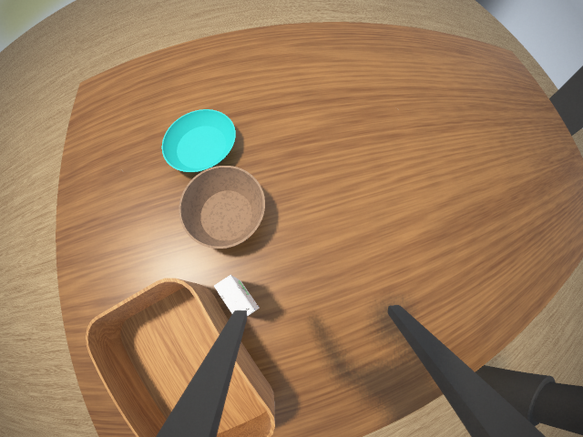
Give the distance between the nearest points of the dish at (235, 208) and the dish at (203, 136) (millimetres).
10
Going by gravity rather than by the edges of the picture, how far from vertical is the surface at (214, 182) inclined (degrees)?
24
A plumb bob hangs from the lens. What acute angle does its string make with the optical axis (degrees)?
18
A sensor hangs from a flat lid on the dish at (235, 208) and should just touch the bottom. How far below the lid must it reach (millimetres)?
31
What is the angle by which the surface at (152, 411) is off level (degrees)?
90
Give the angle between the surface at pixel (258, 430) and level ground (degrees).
90
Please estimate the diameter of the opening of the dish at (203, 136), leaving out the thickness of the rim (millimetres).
86
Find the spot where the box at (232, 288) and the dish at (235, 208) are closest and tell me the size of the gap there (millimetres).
28
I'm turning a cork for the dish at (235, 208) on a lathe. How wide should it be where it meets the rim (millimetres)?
80
